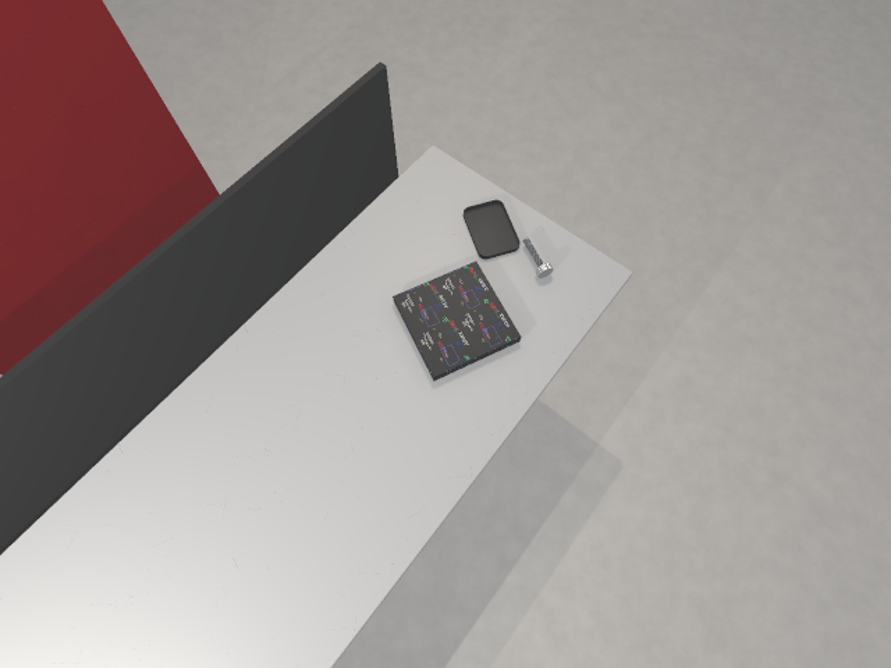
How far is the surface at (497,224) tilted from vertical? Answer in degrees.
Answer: 90
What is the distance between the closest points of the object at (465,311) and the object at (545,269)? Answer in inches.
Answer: 4
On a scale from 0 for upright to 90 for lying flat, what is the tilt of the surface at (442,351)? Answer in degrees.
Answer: 90
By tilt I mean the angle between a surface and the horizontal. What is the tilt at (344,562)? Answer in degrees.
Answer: 0
